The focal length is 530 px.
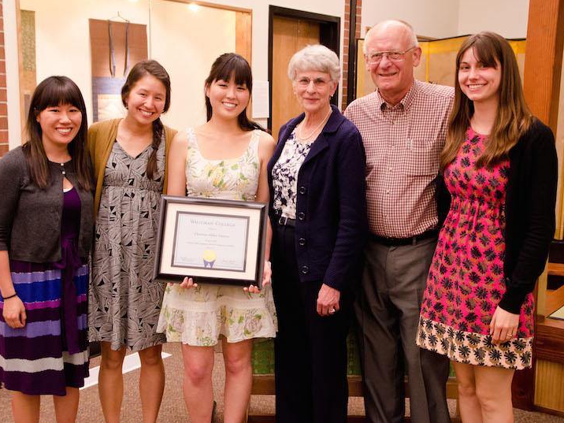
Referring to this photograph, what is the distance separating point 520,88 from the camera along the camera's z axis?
1.78 m

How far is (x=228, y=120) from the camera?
2.21 m

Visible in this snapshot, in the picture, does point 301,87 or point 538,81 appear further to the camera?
point 538,81

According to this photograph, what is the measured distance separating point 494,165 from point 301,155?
0.71 m

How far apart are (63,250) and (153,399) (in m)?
0.81

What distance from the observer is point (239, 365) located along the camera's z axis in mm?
2194

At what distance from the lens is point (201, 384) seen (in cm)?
217

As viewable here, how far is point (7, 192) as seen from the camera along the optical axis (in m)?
1.94

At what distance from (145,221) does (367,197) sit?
0.93m

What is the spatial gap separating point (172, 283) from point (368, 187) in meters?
0.88

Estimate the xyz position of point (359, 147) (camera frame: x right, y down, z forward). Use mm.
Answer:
(296, -243, 2035)

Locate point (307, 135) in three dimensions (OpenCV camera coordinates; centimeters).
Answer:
(10, -31, 214)

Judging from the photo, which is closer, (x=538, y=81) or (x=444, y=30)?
(x=538, y=81)

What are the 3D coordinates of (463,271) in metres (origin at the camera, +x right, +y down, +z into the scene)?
(0.63, 0.21, 1.85)

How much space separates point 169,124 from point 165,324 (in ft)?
9.58

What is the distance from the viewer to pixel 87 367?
219 cm

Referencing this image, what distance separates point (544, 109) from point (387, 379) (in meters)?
1.49

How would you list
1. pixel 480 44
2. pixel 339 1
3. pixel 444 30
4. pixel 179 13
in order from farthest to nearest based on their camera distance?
pixel 444 30 > pixel 339 1 > pixel 179 13 > pixel 480 44

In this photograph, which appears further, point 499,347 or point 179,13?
point 179,13

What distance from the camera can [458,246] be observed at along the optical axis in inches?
73.4

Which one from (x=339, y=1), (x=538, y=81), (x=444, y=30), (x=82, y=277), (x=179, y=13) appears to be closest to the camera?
(x=82, y=277)

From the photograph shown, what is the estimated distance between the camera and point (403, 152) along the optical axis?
2.11 m

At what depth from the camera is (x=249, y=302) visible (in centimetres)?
211
